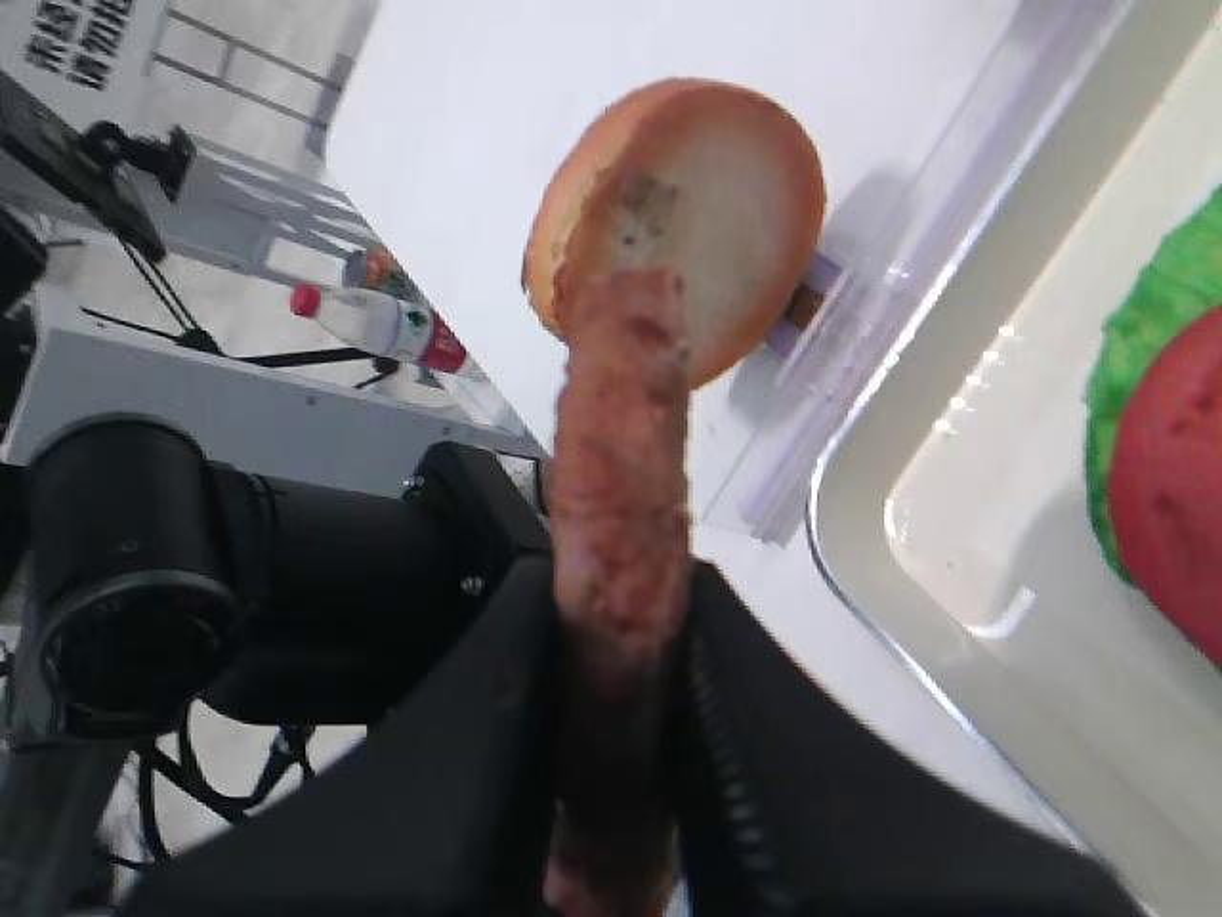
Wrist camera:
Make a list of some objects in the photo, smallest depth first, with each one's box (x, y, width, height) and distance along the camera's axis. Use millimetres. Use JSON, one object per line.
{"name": "red tomato", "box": [1107, 308, 115, 355], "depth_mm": 194}
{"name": "green lettuce", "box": [1085, 185, 137, 398], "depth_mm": 209}
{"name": "white tray", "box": [811, 19, 411, 896], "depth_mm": 258}
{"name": "bread bun", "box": [523, 78, 304, 310], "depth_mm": 267}
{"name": "clear plastic container", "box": [697, 0, 437, 541], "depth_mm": 285}

